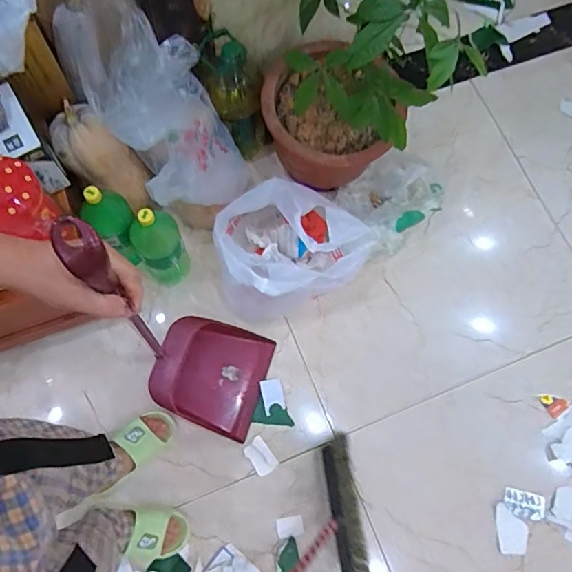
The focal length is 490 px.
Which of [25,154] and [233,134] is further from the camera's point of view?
[233,134]

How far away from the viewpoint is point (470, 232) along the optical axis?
1.31 metres

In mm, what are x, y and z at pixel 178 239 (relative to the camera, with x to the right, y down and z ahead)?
(-232, -99, 1050)

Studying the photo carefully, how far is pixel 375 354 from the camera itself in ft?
4.00

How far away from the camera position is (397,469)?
3.810 ft

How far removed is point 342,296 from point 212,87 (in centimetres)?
60.0

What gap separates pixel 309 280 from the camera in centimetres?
103.2

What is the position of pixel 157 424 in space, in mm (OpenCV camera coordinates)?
(-291, 314, 1111)

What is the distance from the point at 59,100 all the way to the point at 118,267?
0.75 metres

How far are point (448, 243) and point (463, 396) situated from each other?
393mm

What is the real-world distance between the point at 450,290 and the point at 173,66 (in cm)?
85.5

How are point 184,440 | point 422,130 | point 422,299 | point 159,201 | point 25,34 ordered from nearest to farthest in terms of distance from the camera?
point 25,34 < point 159,201 < point 184,440 < point 422,299 < point 422,130

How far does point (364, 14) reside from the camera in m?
0.79

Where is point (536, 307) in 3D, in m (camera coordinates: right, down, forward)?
(0.653, 0.055, 1.288)

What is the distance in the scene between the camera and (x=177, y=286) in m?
1.22

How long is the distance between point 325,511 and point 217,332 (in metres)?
0.47

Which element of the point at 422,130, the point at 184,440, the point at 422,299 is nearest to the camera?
the point at 184,440

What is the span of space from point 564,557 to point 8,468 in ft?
3.97

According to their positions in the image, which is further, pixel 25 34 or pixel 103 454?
pixel 25 34

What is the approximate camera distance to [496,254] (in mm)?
1315

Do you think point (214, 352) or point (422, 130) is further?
point (422, 130)

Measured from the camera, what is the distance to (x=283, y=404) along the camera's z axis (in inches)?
46.16

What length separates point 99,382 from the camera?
1159 millimetres
